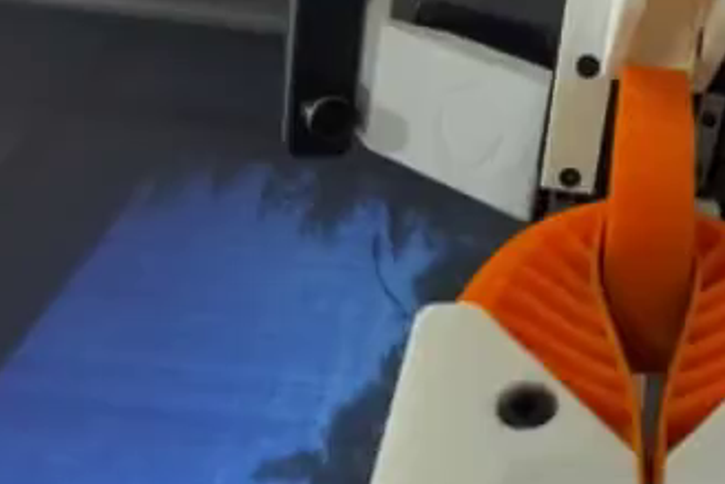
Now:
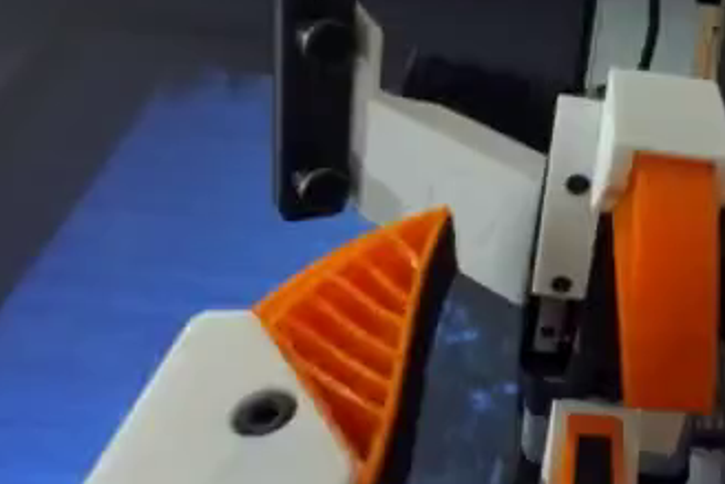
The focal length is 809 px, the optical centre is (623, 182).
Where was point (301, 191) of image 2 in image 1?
[309, 118]
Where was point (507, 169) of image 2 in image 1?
[516, 76]
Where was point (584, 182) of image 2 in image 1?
[593, 61]
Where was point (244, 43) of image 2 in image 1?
[235, 130]
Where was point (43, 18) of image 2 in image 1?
[35, 109]
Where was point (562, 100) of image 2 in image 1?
out of view
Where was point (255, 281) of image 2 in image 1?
[236, 367]
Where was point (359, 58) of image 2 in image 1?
out of view
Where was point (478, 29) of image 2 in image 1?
hidden
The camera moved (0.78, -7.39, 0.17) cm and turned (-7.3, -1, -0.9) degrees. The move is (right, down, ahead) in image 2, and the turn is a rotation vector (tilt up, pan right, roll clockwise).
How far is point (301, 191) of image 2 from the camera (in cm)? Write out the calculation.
Same point in image 1: (309, 118)
Lens distortion: small
Without the rotation = (309, 118) rotated by (7.3, 1, 0.9) degrees = (321, 9)
Disparity in y = 9 − 191 = -182 px
Pixels from centre = 9 − 182 = -173 px
Depth = (focal length × move down − pixels from centre × move ahead) / disparity = (809 × (-7.39) − (-173) × 0.17) / (-182) = (-5978.51 − (-29.41)) / (-182) = -5949.1 / (-182) = 32.7 cm
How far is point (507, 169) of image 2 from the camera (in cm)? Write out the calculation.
Same point in image 1: (516, 76)
Lens distortion: small
Without the rotation = (516, 76) rotated by (7.3, 1, 0.9) degrees = (530, -32)
Disparity in y = -32 − 169 = -201 px
Pixels from centre = -32 − 182 = -214 px
Depth = (focal length × move down − pixels from centre × move ahead) / disparity = (809 × (-7.39) − (-214) × 0.17) / (-201) = (-5978.51 − (-36.38)) / (-201) = -5942.13 / (-201) = 29.6 cm
